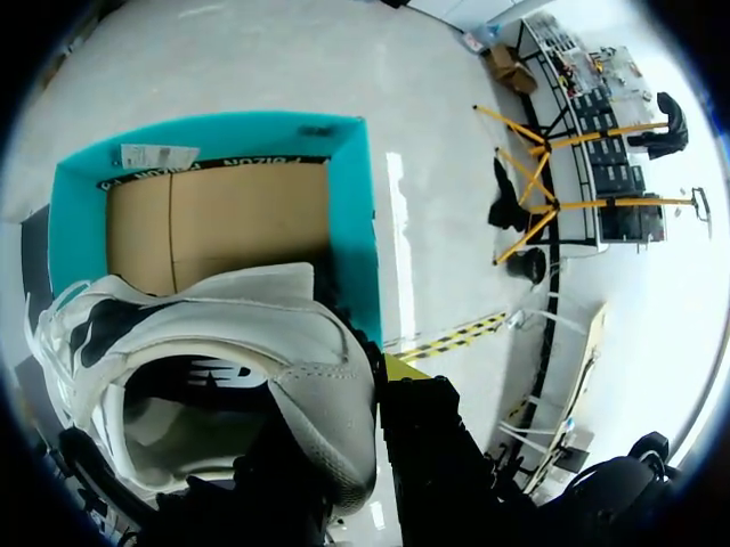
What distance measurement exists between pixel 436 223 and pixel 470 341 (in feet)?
2.95

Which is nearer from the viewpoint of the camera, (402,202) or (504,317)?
(402,202)

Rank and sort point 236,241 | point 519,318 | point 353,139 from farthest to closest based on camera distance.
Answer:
point 519,318, point 236,241, point 353,139

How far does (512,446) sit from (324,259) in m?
3.87

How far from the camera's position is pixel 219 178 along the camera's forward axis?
294 millimetres

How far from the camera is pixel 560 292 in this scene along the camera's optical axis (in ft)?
6.45

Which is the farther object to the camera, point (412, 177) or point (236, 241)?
point (412, 177)

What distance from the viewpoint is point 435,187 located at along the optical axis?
4.568ft

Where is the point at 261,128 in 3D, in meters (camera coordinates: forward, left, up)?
(0.208, 0.110, 0.148)

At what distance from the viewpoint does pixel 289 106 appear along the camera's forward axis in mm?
1012

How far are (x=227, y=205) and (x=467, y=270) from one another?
59.99 inches

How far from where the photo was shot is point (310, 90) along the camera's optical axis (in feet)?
3.43

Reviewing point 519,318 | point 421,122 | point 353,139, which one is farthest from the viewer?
point 519,318

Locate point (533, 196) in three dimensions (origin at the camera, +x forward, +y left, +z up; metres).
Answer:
(1.840, -1.609, 0.685)

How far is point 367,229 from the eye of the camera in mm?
240

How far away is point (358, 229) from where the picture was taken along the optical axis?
262 mm

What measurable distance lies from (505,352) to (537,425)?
1.59 meters

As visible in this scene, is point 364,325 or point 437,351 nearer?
point 364,325

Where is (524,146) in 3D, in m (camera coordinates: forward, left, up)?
(1.830, -1.605, 1.230)

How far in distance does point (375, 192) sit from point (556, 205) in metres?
1.35

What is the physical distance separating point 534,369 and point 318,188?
302.0cm

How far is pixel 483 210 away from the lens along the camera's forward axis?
5.173ft

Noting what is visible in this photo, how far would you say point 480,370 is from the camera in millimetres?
1697
